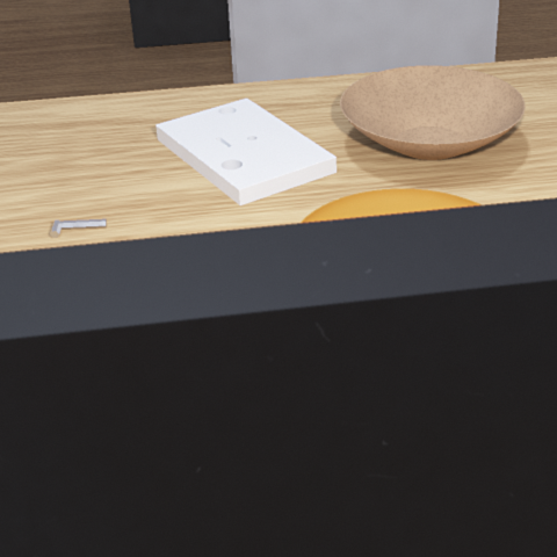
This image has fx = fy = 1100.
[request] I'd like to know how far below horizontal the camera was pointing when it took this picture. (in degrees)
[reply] 34 deg.
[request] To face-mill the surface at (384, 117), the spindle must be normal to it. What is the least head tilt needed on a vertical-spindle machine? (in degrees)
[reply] 35 deg.
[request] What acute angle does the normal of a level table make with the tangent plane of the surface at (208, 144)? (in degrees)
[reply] 90 deg.
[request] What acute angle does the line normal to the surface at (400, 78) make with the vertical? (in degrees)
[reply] 48 deg.
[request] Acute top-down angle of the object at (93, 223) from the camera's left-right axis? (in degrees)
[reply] 1 deg.
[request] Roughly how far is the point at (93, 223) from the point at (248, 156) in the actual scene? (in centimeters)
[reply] 17 centimeters.
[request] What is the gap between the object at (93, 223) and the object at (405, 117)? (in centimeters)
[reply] 25 centimeters.
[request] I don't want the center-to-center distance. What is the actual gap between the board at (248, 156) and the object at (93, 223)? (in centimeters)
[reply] 12 centimeters.
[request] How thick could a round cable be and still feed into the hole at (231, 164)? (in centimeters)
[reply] 2 centimeters.
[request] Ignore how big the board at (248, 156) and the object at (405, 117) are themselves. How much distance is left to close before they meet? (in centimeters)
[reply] 3 centimeters.
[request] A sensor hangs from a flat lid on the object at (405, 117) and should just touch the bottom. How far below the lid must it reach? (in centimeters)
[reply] 4 centimeters.
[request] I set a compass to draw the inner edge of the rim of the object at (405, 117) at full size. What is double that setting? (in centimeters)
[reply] 18 centimeters.
